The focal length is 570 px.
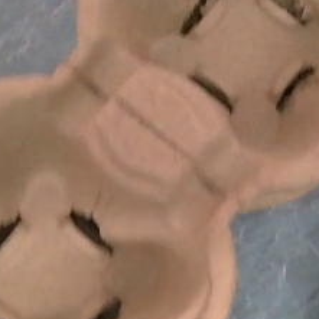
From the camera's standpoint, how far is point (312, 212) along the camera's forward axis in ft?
0.841

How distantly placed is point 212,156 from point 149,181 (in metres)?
0.021

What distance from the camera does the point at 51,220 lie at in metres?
0.197

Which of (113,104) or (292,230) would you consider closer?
(113,104)

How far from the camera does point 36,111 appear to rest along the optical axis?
0.174 metres

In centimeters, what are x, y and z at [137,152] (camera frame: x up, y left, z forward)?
(0.2, 0.6, 16.7)

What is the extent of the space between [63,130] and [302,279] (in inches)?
5.26

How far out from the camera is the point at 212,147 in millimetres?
170

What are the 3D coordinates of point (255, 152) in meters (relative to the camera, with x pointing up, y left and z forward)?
(0.002, -0.030, 0.180)

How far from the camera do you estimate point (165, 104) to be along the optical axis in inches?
6.72

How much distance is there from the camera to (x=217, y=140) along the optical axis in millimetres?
171

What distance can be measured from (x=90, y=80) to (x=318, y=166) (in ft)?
0.244

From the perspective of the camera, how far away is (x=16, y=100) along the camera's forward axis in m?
0.171

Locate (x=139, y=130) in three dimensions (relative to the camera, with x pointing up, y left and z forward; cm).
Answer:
(0.8, 0.6, 16.9)

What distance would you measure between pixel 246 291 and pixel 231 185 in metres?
0.098

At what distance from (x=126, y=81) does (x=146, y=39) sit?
0.037 metres

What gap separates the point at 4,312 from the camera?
0.191 metres

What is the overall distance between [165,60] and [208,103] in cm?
4.8

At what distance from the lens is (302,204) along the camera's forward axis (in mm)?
257
